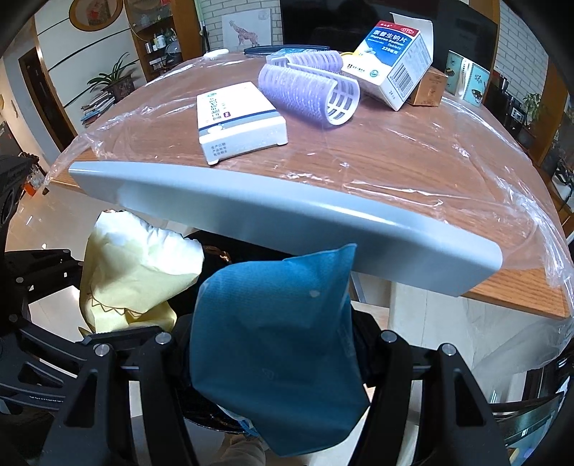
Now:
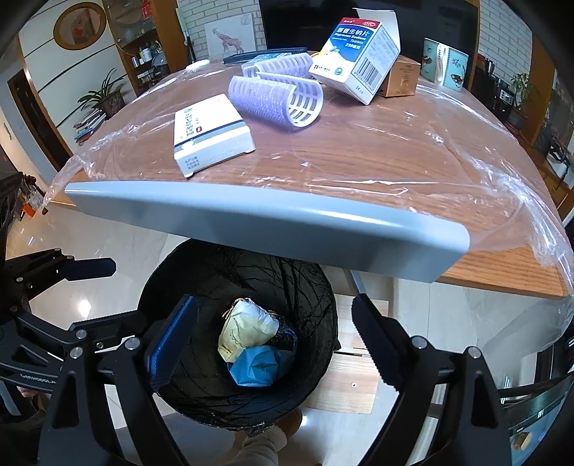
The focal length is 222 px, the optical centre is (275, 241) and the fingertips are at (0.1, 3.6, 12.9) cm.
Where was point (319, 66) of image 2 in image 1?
[353, 66]
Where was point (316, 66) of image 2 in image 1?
[349, 65]
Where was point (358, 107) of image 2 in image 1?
[387, 112]
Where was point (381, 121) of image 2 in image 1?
[410, 129]
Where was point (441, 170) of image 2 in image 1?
[467, 185]
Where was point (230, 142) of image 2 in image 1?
[263, 131]
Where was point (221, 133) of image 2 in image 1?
[253, 121]
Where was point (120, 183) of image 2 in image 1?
[134, 164]
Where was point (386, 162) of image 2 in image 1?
[420, 172]
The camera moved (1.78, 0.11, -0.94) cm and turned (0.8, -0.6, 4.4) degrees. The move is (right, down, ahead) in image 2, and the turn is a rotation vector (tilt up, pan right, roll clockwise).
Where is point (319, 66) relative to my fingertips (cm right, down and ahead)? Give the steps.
In image 1: (353, 66)
Lens distortion: too large to triangulate
Estimated depth ≈ 14.9 cm
Right of the camera ≈ 3.9 cm
Down from the camera ≈ -15.6 cm
From the fingertips = (right, down, depth) - fingertips = (3.9, -15.6, 14.9) - (0.1, 3.6, 12.9) = (3.8, -19.2, 2.0) cm
Would the fingertips close on that exact spot? no
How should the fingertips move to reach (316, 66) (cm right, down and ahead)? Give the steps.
In image 1: (349, 65)
Lens distortion: too large to triangulate
Estimated depth ≈ 15.2 cm
Right of the camera ≈ 3.7 cm
Down from the camera ≈ -16.0 cm
From the fingertips = (right, down, depth) - fingertips = (3.7, -16.0, 15.2) - (0.1, 3.6, 12.9) = (3.6, -19.6, 2.3) cm
Would the fingertips close on that exact spot? no
